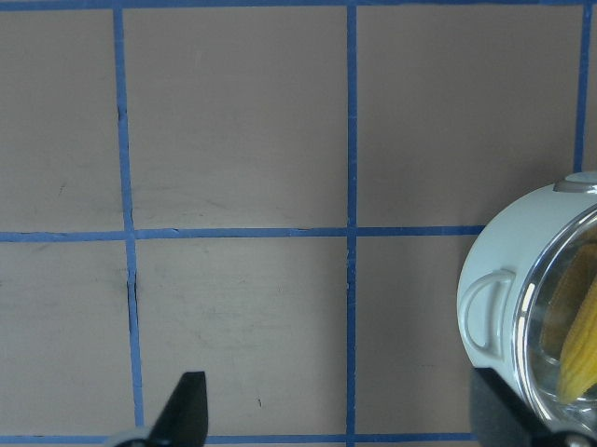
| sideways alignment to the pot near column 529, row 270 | right: 17.0 cm |
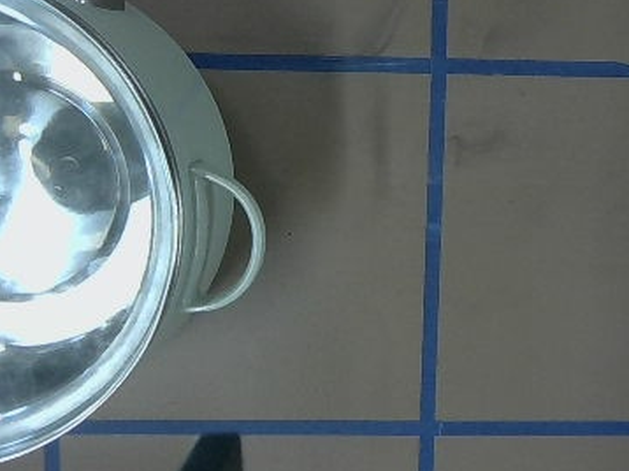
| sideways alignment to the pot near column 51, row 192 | left: 20.5 cm |
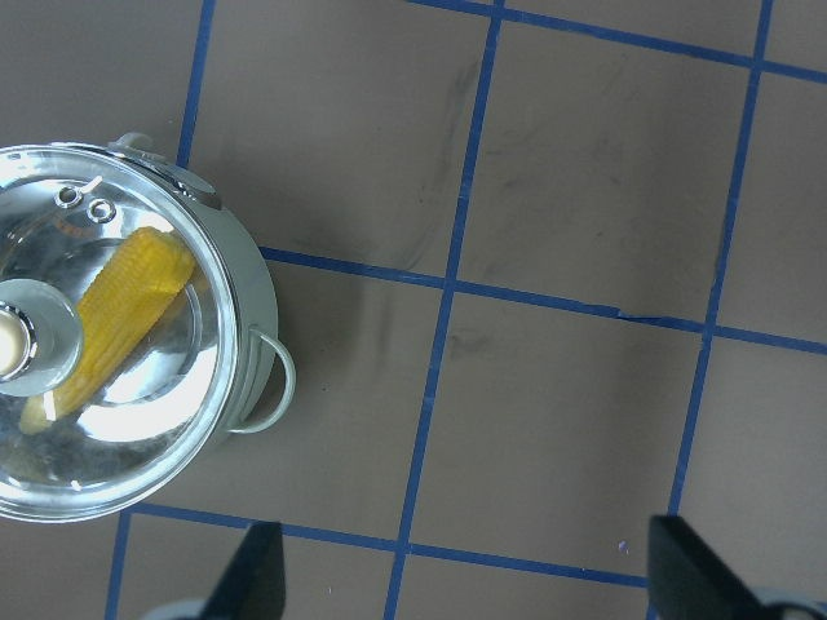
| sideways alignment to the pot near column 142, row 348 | left: 21.3 cm |
